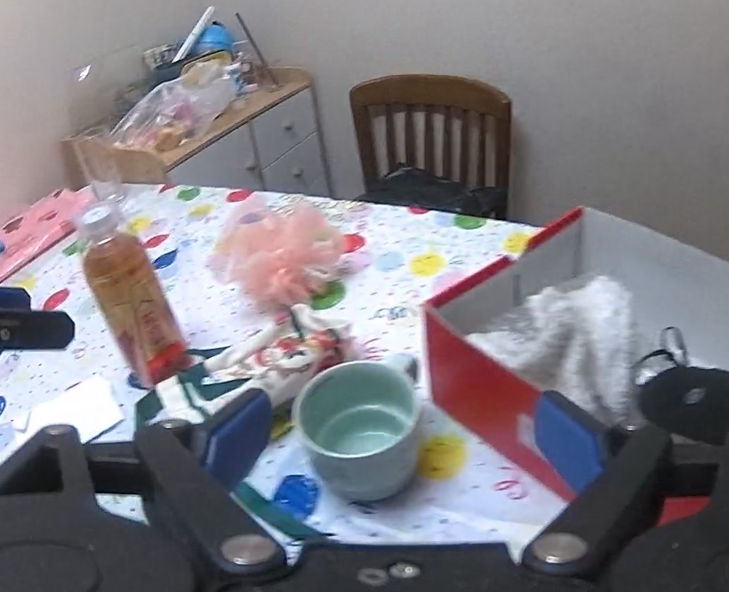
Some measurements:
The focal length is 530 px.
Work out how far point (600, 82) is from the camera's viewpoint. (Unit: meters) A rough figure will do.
1.06
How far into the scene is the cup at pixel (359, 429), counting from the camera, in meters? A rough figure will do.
0.41
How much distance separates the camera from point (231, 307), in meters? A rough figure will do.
0.60
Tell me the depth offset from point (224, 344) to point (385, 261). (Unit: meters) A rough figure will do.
0.08
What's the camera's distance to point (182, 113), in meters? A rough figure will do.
1.03
